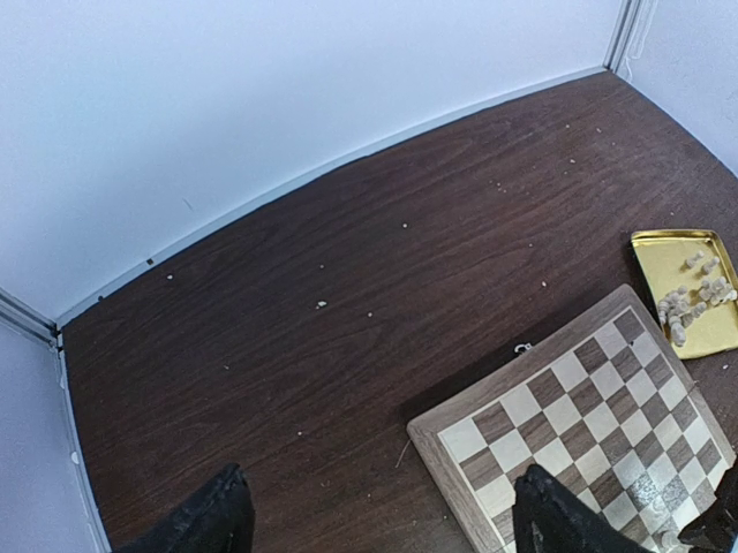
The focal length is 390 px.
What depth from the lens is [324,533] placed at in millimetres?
312

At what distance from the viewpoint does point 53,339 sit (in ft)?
1.447

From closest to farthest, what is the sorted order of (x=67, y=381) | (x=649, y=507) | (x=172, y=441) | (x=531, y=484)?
(x=531, y=484) → (x=649, y=507) → (x=172, y=441) → (x=67, y=381)

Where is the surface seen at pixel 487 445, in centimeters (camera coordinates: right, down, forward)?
(9.5, 13.9, 31.6)

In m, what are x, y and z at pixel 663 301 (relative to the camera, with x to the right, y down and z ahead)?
(0.338, 0.015, 0.378)

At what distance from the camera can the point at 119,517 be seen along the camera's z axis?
0.316 m

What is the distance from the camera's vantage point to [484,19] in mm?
458

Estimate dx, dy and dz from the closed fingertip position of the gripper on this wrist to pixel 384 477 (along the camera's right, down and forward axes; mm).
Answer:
(4, 124, 242)

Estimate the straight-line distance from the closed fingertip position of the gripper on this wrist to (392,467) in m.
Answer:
0.272

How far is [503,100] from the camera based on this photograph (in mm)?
578

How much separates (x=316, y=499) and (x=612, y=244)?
45.3 cm

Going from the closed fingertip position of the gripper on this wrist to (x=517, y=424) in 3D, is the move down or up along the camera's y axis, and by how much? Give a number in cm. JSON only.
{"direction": "down", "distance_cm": 7.0}

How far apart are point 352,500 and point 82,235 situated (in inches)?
17.76

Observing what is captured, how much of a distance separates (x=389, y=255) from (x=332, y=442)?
0.218 meters

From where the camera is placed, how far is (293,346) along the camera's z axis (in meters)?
0.404

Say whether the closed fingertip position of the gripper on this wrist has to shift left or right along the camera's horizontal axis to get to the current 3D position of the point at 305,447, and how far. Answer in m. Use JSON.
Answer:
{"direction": "left", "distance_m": 0.073}

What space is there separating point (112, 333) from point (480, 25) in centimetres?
66.5

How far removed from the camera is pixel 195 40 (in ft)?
1.022

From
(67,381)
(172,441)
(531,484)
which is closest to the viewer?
(531,484)

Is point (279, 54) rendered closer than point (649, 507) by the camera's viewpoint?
No

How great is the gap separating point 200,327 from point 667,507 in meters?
0.542

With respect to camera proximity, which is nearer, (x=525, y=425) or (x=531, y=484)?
(x=531, y=484)

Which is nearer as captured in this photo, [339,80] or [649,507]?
[649,507]

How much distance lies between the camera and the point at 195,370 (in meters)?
0.397

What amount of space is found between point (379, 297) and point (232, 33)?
0.330 meters

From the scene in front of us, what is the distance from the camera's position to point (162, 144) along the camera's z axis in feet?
1.256

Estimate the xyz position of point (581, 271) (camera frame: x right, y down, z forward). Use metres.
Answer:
(0.241, -0.021, 0.421)
